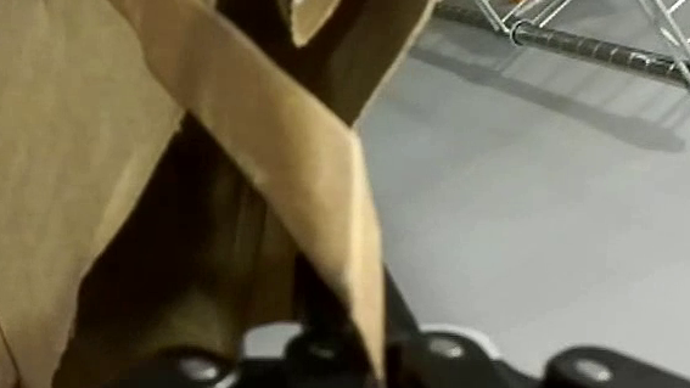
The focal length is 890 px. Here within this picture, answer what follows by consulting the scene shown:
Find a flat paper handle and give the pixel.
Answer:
(257, 113)

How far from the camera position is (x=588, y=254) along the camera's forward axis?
87.9 centimetres

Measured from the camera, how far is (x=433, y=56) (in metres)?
1.454

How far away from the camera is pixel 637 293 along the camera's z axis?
2.644 feet

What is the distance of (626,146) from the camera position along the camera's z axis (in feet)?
3.260

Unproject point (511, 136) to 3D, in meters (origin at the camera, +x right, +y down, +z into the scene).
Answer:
(0.193, -0.067, 1.127)

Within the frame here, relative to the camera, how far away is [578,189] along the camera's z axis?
971 mm

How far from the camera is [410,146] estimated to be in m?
1.230

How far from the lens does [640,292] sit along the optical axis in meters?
0.805

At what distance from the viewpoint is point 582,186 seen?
0.973 metres

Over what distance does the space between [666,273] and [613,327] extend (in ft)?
0.235

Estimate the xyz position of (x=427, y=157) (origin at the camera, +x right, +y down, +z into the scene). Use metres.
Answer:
(0.101, -0.046, 1.188)

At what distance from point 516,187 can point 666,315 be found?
288mm
